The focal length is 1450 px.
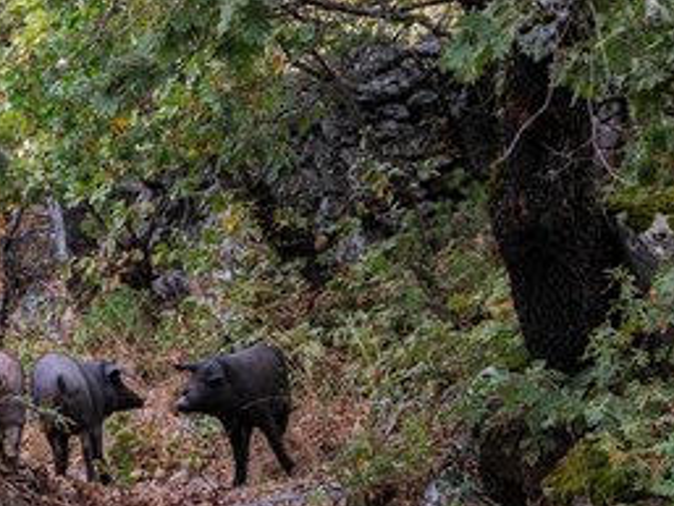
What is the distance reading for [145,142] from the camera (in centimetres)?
1370

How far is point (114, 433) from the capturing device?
17.8 meters

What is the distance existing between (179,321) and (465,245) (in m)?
5.51

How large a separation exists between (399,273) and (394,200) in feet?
4.99

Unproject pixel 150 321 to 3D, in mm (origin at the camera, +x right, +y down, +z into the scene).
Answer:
(-2811, 1031, 21841)

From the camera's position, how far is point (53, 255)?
974 inches

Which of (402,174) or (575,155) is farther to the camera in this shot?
(402,174)

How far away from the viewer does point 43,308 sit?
23254mm

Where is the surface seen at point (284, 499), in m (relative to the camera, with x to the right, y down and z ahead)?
(-0.51, 2.37, 14.08)

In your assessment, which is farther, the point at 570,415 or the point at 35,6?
the point at 35,6

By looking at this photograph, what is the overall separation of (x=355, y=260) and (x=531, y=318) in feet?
28.4

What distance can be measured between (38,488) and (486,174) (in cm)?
497

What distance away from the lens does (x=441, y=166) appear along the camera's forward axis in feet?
58.7

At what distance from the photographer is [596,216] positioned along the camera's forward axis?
33.7 ft

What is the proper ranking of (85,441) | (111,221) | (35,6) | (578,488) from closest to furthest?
(578,488)
(35,6)
(85,441)
(111,221)

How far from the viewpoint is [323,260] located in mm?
19587

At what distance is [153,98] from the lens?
13.5 meters

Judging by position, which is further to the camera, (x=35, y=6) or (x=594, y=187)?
(x=35, y=6)

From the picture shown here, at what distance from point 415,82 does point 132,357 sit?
22.2 feet

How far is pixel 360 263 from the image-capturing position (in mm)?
17572

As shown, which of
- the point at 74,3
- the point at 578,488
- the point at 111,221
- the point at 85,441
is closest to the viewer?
the point at 578,488

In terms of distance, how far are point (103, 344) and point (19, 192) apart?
8.68 ft

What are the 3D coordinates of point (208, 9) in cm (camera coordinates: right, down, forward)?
(-66, -125, 739)
